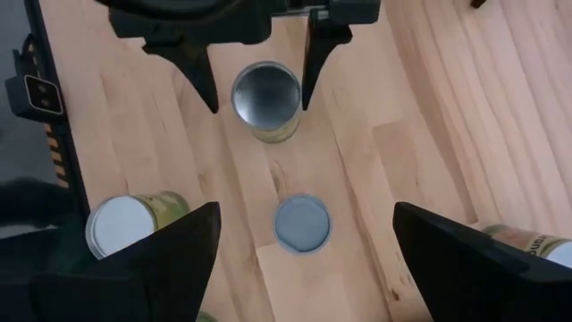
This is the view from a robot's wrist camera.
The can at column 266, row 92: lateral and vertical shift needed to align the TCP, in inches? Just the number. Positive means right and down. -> [-1.1, -0.8]
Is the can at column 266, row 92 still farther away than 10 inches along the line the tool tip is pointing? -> no
